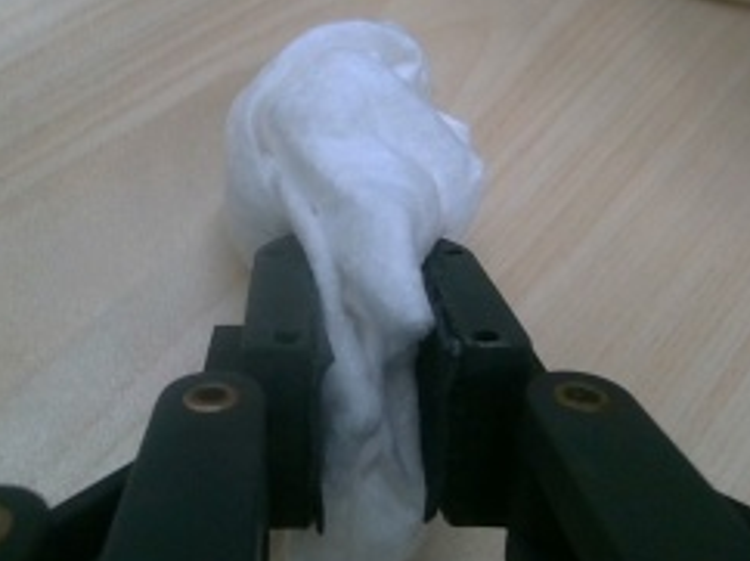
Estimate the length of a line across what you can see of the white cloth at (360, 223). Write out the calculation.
True size: about 7.8 cm
Edge pixels: (327, 25), (414, 541)
Size in pixels = sqrt((414 - 327)^2 + (541 - 25)^2) = 523 px
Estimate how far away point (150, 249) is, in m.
0.120
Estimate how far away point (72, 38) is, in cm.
13.7
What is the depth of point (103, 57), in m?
0.137
